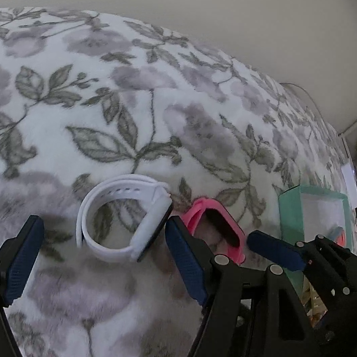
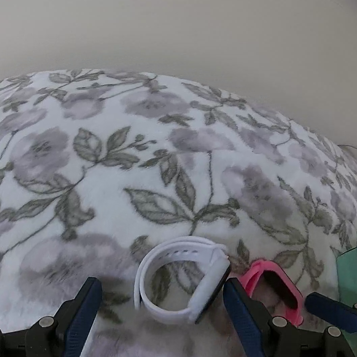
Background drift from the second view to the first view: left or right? left
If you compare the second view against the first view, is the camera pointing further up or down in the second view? up
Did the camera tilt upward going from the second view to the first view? no
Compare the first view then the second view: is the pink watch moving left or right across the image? right
